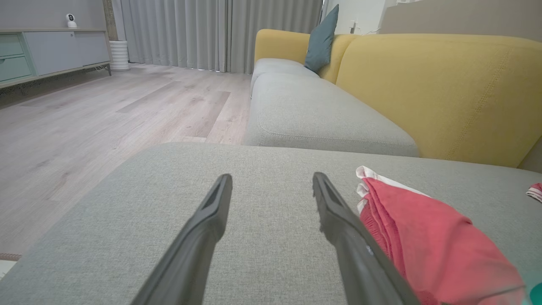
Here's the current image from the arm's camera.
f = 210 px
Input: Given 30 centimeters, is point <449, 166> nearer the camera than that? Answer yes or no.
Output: No
